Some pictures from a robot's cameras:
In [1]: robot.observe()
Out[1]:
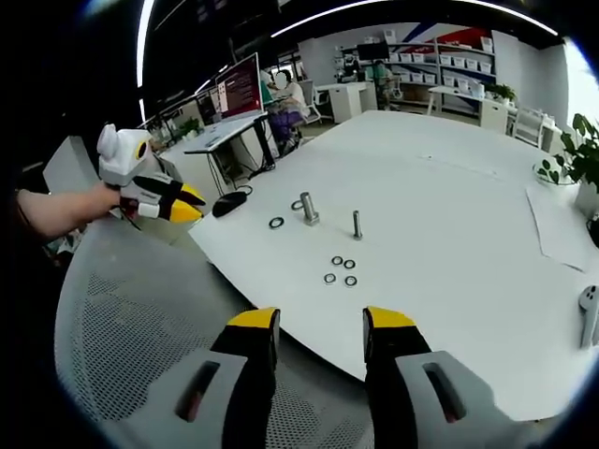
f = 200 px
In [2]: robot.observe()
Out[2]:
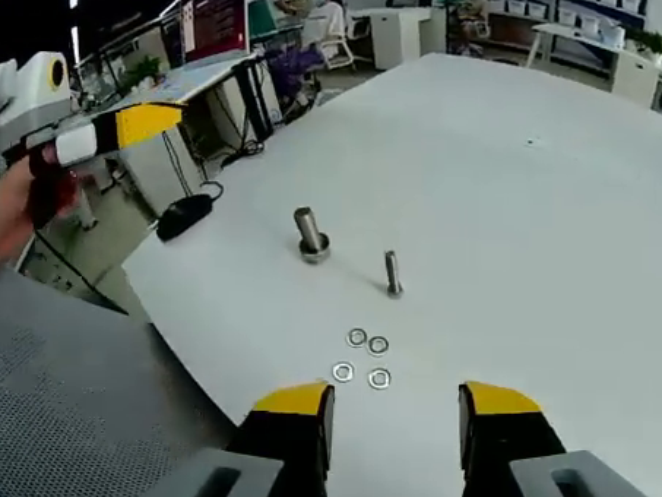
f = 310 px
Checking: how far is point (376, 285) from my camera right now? roughly 31 centimeters
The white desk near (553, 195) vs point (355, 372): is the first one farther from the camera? yes
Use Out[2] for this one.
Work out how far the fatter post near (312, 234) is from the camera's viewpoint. roughly 33 centimeters
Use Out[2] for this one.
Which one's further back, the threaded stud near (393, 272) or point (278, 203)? point (278, 203)
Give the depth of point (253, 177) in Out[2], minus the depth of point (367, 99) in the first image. -282 centimeters
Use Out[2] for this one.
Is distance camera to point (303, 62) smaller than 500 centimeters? yes
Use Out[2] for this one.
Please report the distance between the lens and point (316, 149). roughly 55 centimeters
